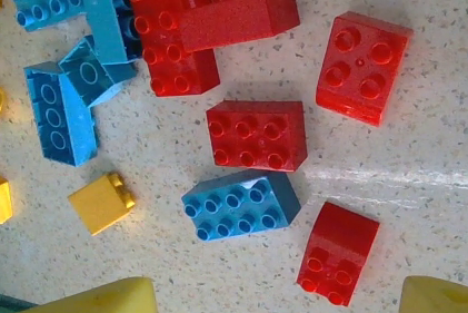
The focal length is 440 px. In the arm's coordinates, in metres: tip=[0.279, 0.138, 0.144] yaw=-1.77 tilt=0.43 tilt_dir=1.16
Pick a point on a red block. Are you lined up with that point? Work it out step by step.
Red block: pixel (366, 47)
Going straight down, the gripper lands at: (392, 113)
Offset right in the picture ~ -0.010 m
Offset up in the picture ~ 0.034 m
Picture right, in the arm's axes = (cos(yaw), sin(yaw)) = (cos(-1.77), sin(-1.77)) = (-0.198, -0.980)
Picture up, in the arm's axes = (-sin(yaw), cos(yaw)) = (0.980, -0.198)
Move = offset right * picture right + offset up * picture up = -0.010 * (-0.198, -0.980) + 0.034 * (0.980, -0.198) = (0.035, 0.003) m
Goal = tip + move = (0.279, 0.138) + (0.035, 0.003) = (0.314, 0.141) m
Distance to move = sqrt(0.035**2 + 0.003**2) = 0.035 m
Lined up (within 0.02 m)? 0.035 >= 0.02, so no
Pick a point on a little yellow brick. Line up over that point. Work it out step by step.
Little yellow brick: pixel (102, 203)
Going straight down, the gripper lands at: (392, 113)
Offset right in the picture ~ -0.182 m
Offset up in the picture ~ -0.082 m
Picture right, in the arm's axes = (cos(yaw), sin(yaw)) = (cos(-1.77), sin(-1.77)) = (-0.198, -0.980)
Picture up, in the arm's axes = (-sin(yaw), cos(yaw)) = (0.980, -0.198)
Move = offset right * picture right + offset up * picture up = -0.182 * (-0.198, -0.980) + (-0.082) * (0.980, -0.198) = (-0.044, 0.195) m
Goal = tip + move = (0.279, 0.138) + (-0.044, 0.195) = (0.235, 0.333) m
Distance to move = sqrt((-0.044)**2 + 0.195**2) = 0.200 m
Lined up before moving (within 0.02 m)? 0.200 >= 0.02, so no
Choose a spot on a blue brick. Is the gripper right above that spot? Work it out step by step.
Blue brick: pixel (242, 203)
Going straight down, the gripper lands at: (392, 113)
Offset right in the picture ~ -0.074 m
Offset up in the picture ~ -0.057 m
Picture right, in the arm's axes = (cos(yaw), sin(yaw)) = (cos(-1.77), sin(-1.77)) = (-0.198, -0.980)
Picture up, in the arm's axes = (-sin(yaw), cos(yaw)) = (0.980, -0.198)
Move = offset right * picture right + offset up * picture up = -0.074 * (-0.198, -0.980) + (-0.057) * (0.980, -0.198) = (-0.041, 0.084) m
Goal = tip + move = (0.279, 0.138) + (-0.041, 0.084) = (0.238, 0.222) m
Distance to move = sqrt((-0.041)**2 + 0.084**2) = 0.093 m
Lined up (within 0.02 m)? 0.093 >= 0.02, so no
